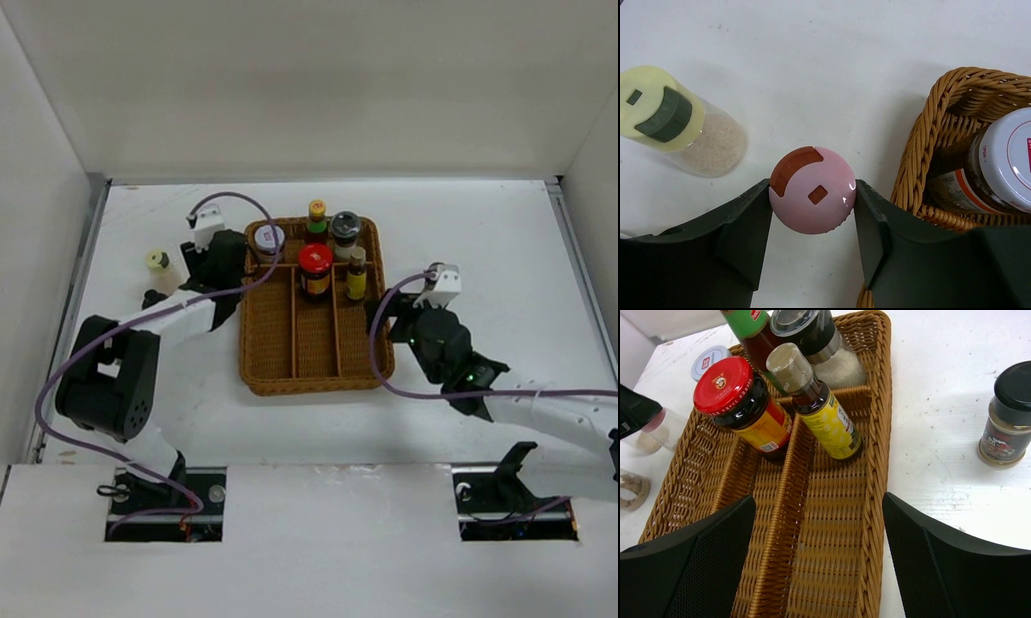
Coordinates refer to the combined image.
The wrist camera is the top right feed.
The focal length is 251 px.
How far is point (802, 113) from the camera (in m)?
0.257
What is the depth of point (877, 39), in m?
0.274
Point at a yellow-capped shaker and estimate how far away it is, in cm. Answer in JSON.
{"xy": [665, 119], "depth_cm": 14.7}
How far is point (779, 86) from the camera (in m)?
0.264
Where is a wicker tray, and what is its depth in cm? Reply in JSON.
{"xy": [922, 148], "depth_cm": 18.3}
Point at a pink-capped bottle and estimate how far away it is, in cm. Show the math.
Pixel: (811, 190)
Edge pixels: (811, 146), (811, 233)
Span in pixels = 233 - 146 = 87 px
Actual span ≈ 4.7 cm
Distance = focal length · actual span / span in pixels = 251 · 4.7 / 87 = 13.6 cm
